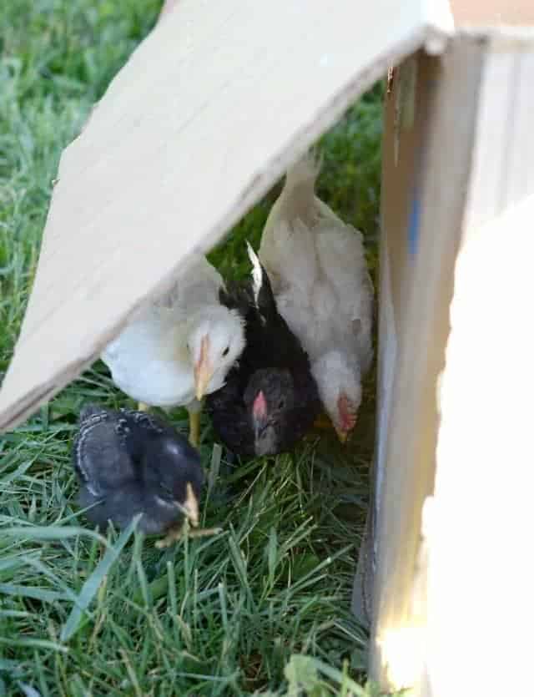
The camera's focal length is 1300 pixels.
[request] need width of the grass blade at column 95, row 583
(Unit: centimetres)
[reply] Around 0.7 cm.
